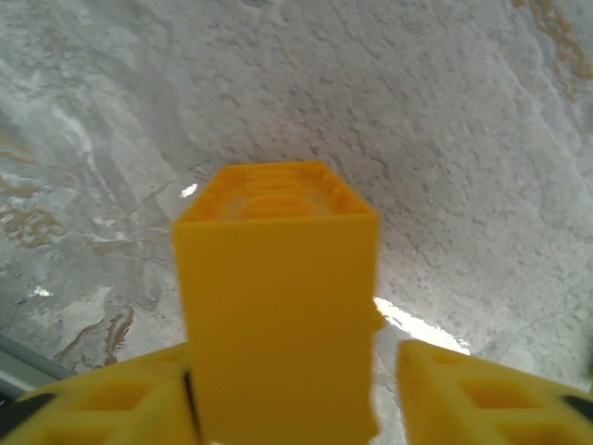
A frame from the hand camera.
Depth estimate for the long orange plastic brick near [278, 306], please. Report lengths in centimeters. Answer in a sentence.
The image puts the long orange plastic brick near [278, 306] at a depth of 6.1 cm.

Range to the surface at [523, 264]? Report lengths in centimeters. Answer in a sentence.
From the lens, the surface at [523, 264] is about 12.1 cm away.

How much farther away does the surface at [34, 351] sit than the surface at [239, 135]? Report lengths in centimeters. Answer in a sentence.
Relative to the surface at [239, 135], the surface at [34, 351] is further back by 3.4 cm.

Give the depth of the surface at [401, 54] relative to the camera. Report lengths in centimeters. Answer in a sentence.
The surface at [401, 54] appears at a camera distance of 10.5 cm.

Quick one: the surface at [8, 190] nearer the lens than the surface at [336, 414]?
No.

